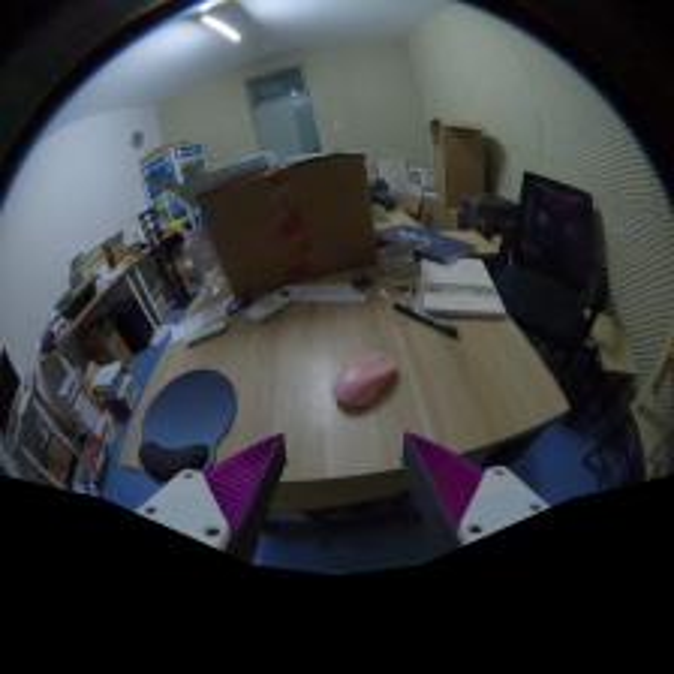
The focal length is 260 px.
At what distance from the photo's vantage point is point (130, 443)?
359 mm

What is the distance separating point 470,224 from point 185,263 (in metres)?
3.05

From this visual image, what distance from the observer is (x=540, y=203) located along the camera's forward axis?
2.863 feet

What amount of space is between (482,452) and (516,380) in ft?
0.43

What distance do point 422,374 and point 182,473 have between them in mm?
364

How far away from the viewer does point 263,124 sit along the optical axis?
2695 millimetres

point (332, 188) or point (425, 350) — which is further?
point (332, 188)

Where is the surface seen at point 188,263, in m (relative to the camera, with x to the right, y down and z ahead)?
(-1.795, -0.879, 2.712)

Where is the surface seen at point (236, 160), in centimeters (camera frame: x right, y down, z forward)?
(-148.9, -257.9, 301.4)

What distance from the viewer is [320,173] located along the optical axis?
0.53 metres

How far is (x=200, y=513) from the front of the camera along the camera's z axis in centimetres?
6.8

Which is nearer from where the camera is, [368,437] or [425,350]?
[368,437]

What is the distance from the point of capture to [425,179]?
9.514 ft

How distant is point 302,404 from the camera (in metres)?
0.39

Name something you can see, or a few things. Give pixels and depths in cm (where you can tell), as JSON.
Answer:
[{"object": "pen", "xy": [425, 320], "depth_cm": 48.0}, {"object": "wooden table", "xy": [287, 377], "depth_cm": 44.0}, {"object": "office chair", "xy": [555, 224]}, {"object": "large cardboard box", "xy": [287, 218], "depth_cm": 58.1}, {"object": "notebook", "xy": [461, 290], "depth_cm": 52.3}, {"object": "pink mouse", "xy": [365, 383], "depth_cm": 36.9}]

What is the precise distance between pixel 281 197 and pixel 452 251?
47.3 cm

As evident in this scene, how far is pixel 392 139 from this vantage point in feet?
9.38

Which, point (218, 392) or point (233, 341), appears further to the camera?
point (233, 341)
